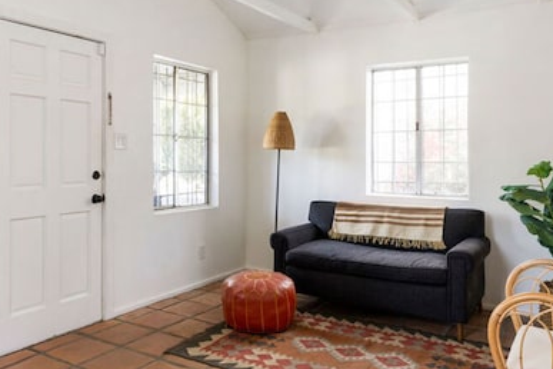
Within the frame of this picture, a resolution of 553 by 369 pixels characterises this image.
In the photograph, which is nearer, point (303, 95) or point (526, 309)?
point (526, 309)

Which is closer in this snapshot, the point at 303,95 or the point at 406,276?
the point at 406,276

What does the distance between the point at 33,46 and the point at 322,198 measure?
274 centimetres

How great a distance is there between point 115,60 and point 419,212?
2.63 meters

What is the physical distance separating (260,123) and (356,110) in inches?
39.3

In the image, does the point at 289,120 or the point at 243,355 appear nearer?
the point at 243,355

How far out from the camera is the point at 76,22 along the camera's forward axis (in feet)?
11.0

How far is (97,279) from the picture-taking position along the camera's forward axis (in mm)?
3623

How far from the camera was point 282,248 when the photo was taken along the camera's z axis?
13.3 feet

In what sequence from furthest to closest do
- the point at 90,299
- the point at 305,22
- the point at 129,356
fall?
the point at 305,22 → the point at 90,299 → the point at 129,356

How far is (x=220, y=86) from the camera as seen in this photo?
4.77m

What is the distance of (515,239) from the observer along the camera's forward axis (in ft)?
13.1

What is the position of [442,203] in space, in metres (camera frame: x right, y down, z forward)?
(1.35, 0.16, 4.27)

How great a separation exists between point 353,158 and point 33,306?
283cm

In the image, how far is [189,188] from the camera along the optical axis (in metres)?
4.61

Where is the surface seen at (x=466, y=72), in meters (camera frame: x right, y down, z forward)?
(1.55, -0.92, 4.23)

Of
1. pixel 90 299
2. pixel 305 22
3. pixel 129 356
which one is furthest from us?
pixel 305 22

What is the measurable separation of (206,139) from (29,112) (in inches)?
74.3

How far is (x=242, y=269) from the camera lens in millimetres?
5171

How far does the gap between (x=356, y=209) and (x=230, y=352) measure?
1.81 meters

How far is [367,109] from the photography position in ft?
14.9

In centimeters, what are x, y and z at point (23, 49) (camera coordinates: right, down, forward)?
(-158, -84, 308)

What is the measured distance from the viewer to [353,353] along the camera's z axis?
123 inches
